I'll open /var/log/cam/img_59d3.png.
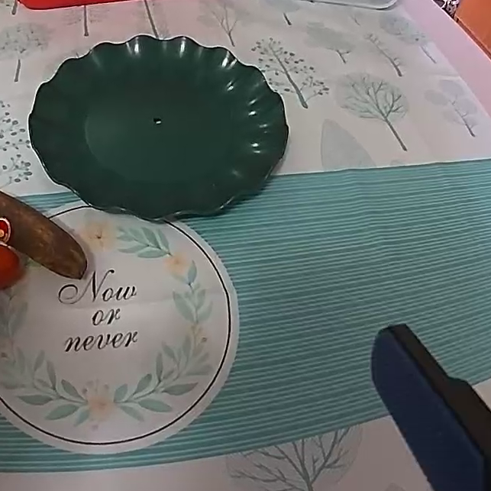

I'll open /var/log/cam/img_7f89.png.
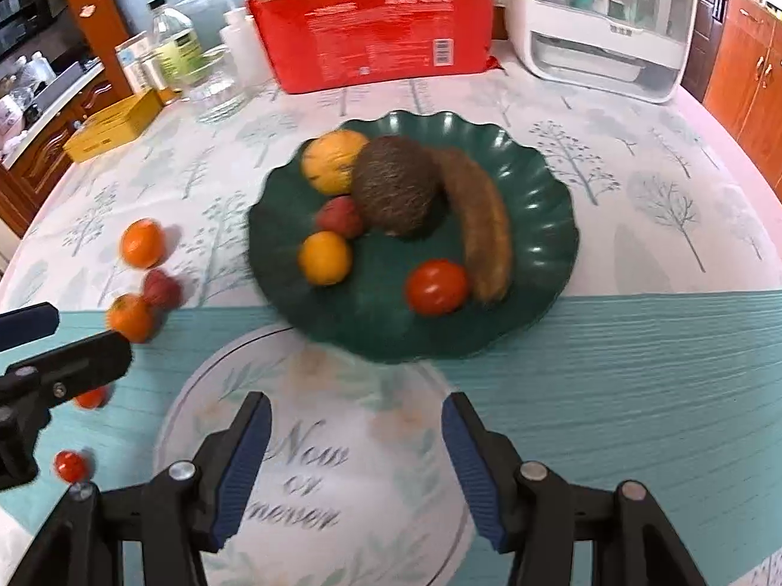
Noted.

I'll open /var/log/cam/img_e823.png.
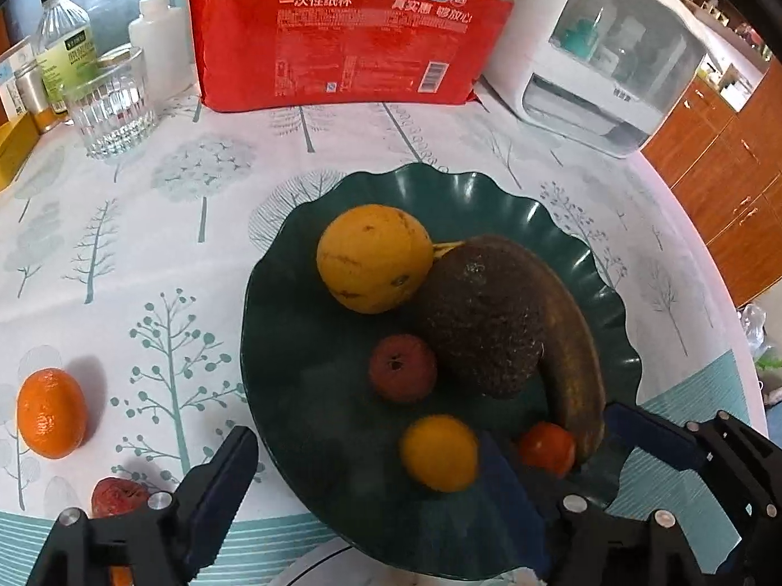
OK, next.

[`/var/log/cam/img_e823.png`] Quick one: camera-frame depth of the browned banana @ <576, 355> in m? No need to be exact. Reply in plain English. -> The distance between the lens and the browned banana @ <576, 355> is 0.16m.
